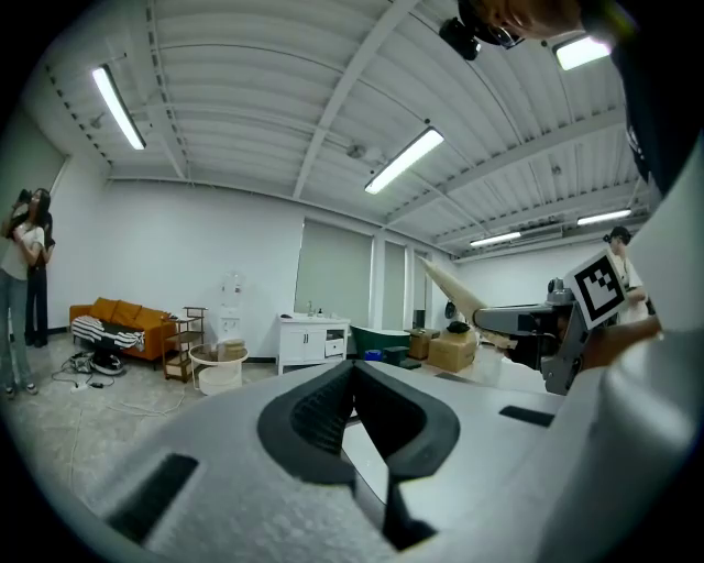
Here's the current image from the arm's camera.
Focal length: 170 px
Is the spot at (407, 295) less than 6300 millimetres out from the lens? Yep
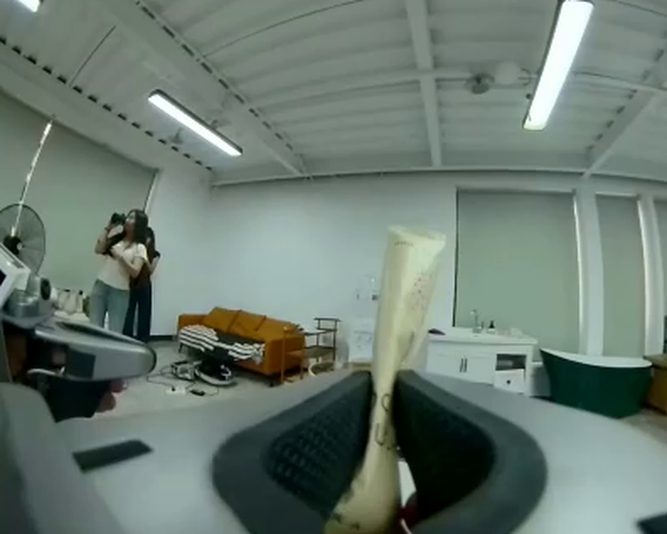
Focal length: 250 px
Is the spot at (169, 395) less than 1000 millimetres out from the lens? Nope
